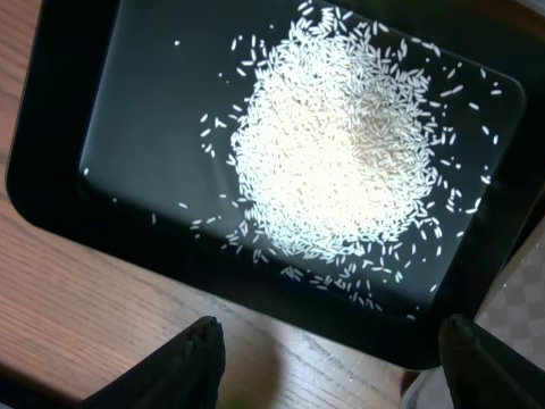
gripper-frame up/down to the black tray @ (65, 148) (inches): 0.2 up
the black tray @ (65, 148) offset from fingertips along pointing direction (inches): 5.7
the rice @ (343, 159) separation from fingertips (inches): 5.6
the black tray @ (65, 148) lateral offset from jaws (inches): 6.4 to the left
